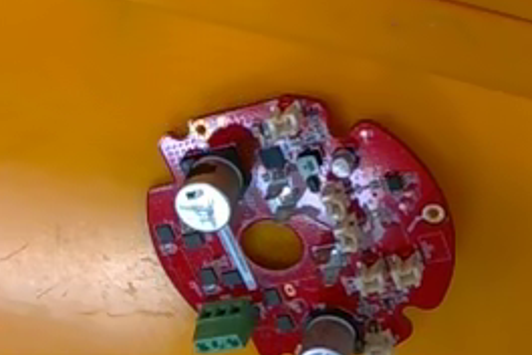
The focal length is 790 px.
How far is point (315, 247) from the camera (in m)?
0.232
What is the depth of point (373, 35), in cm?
15.2
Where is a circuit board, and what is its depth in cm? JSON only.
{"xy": [367, 226], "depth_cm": 22.7}
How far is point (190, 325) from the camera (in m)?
0.256
